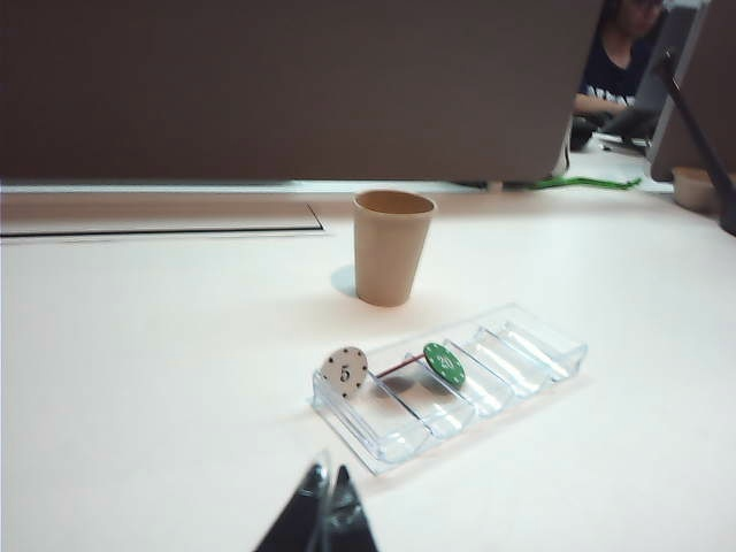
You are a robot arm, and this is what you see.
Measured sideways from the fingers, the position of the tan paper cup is 18mm to the right.
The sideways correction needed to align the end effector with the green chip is 56mm to the right.
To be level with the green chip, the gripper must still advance 237mm.
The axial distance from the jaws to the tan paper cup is 335mm.
